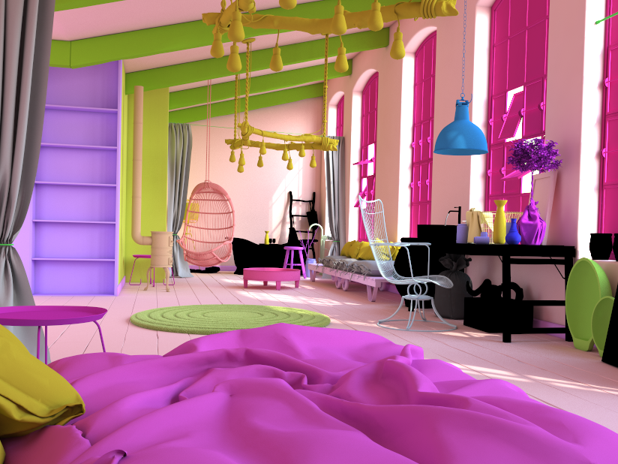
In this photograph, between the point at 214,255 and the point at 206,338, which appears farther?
the point at 214,255

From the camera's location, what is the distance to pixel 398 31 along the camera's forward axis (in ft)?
14.5

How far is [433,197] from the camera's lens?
28.4ft

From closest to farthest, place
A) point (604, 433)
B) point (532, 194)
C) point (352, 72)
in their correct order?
1. point (604, 433)
2. point (532, 194)
3. point (352, 72)

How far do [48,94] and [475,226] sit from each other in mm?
5531

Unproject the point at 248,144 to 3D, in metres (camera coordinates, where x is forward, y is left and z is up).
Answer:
(10.12, 0.91, 1.32)

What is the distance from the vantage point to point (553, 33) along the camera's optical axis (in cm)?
611

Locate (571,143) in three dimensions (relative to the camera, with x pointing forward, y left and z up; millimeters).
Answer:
(5783, -2296, 776)

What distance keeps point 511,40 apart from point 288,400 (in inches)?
254

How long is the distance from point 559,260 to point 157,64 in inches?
251

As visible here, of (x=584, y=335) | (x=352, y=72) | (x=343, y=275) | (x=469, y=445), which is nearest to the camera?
(x=469, y=445)

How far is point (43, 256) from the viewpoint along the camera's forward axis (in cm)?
846

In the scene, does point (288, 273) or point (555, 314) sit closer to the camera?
point (555, 314)

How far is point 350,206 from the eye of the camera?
12.5 metres

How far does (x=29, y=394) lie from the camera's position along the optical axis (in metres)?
1.74

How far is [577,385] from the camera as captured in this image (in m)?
3.92

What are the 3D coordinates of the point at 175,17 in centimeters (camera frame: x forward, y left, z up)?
(757, 149, 240)

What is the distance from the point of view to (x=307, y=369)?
2.19 meters

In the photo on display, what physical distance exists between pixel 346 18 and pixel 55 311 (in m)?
2.80

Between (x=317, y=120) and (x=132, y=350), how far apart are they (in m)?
10.5

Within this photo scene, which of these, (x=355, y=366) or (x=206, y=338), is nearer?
(x=355, y=366)

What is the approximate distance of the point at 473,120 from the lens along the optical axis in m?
7.66

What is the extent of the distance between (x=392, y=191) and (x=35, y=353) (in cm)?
705
